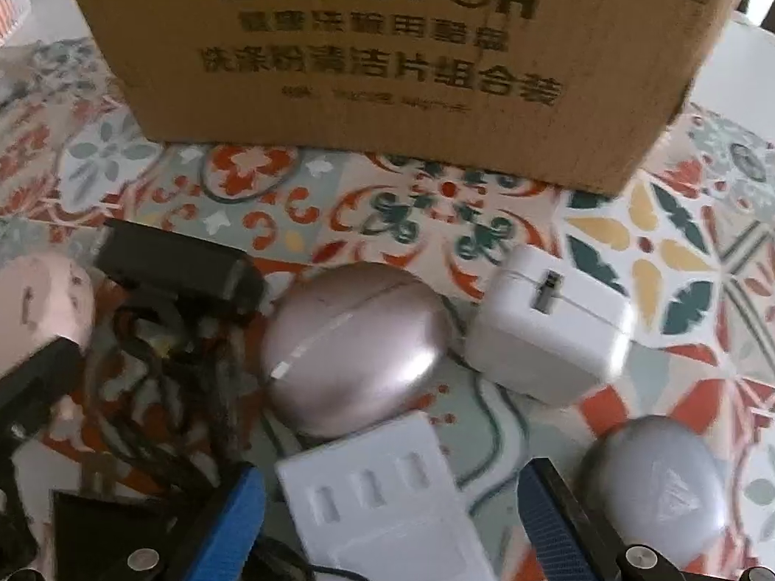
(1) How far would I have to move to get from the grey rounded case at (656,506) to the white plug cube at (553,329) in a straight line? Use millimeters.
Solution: ~64 mm
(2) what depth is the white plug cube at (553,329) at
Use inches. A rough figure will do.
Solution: ~4 in
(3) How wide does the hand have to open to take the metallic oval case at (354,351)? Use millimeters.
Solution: ~61 mm
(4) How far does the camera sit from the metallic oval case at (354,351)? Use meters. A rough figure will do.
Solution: ~0.13 m
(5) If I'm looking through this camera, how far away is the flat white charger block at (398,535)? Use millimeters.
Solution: ~122 mm
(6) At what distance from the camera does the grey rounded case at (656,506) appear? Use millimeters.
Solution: ~113 mm
